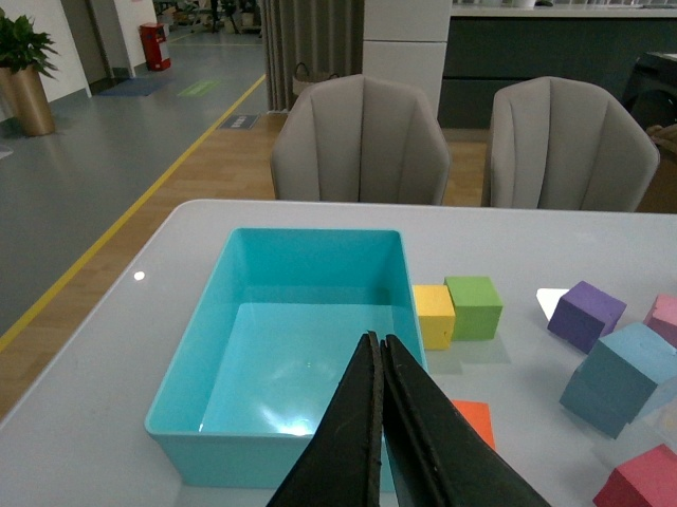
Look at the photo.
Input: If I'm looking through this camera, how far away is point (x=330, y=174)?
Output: approximately 101.1 cm
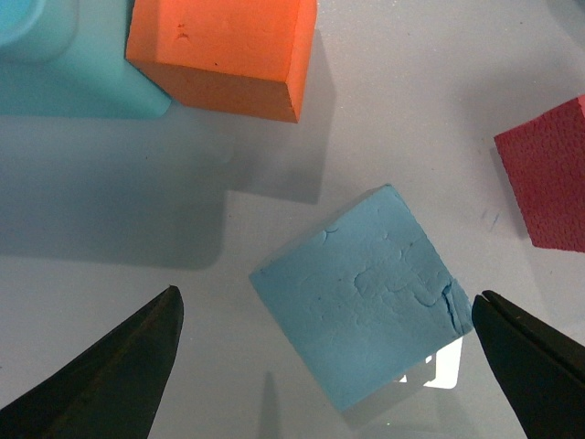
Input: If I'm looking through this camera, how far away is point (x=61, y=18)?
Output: approximately 9.6 cm
